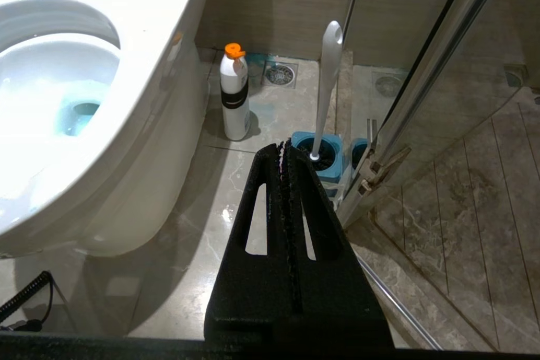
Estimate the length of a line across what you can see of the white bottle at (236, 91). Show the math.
Physical size ≈ 5.8 cm
Opposite edges: (220, 92), (247, 91)
Apparent size = √((247 - 220)² + (92 - 91)²) = 27 px
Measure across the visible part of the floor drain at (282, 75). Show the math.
Physical size ≈ 8.4 cm
Opposite edges: (265, 75), (293, 75)
Apparent size = 293 - 265 = 28 px
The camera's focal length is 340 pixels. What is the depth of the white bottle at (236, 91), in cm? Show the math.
Depth = focal length · physical size / apparent size = 340 · 5.8 / 27 = 73.0 cm
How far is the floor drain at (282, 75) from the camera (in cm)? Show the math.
Depth = focal length · physical size / apparent size = 340 · 8.4 / 28 = 102.0 cm
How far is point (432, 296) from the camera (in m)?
0.655
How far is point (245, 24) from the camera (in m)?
0.969
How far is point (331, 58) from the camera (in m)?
0.452
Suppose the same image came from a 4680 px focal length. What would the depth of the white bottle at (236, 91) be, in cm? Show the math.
Depth = focal length · physical size / apparent size = 4680 · 5.8 / 27 = 1005.3 cm
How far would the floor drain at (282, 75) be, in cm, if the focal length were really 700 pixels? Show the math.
Depth = focal length · physical size / apparent size = 700 · 8.4 / 28 = 210.0 cm
